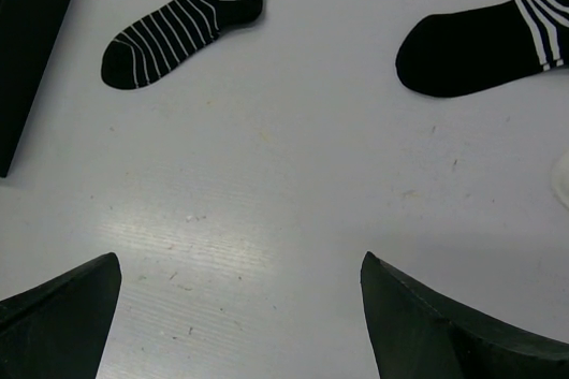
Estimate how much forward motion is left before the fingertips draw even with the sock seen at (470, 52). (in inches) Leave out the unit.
10.9
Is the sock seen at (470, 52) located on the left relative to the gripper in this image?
No
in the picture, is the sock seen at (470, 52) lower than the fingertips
No
